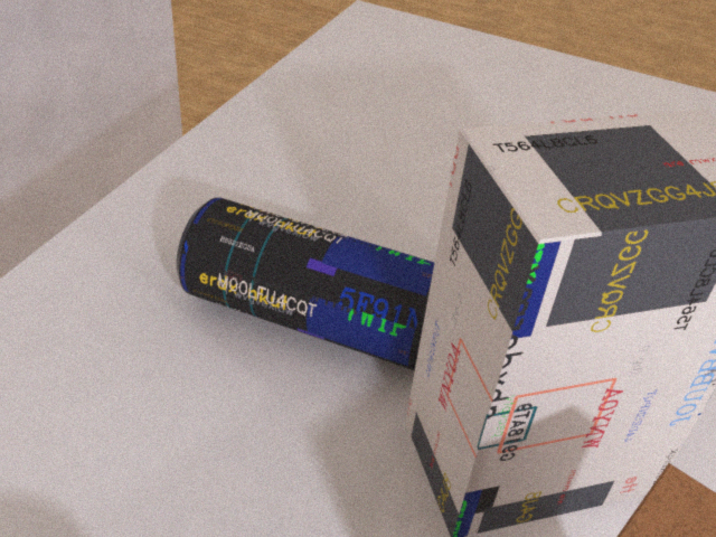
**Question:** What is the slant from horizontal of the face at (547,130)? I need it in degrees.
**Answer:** around 0 deg

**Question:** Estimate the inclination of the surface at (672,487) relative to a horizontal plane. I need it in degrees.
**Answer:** around 0 deg

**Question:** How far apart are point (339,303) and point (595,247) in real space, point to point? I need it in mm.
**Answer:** around 160 mm

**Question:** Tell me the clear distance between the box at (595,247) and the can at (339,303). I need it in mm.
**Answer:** around 16 mm

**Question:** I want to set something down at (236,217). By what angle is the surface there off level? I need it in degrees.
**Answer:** around 2 deg

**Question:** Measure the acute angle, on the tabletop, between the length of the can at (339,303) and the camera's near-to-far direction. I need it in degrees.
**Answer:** around 72 deg

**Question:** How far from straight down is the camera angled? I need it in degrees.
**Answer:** around 49 deg

